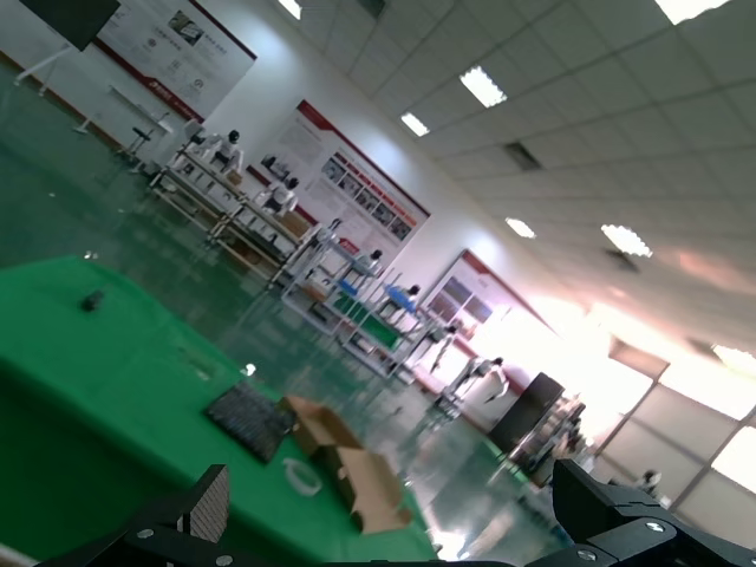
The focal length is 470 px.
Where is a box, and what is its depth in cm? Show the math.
Location: (371, 489)
Edges: (304, 398), (396, 528)
Size in the image = sqrt((396 - 304)^2 + (528 - 398)^2) = 159 px
Real size ≈ 42.5 cm
Depth = focal length * real size / size in the image = 470 * 42.5 / 159 = 125.6 cm
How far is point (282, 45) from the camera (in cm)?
754.6
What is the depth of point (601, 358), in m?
9.46
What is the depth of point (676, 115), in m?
3.71
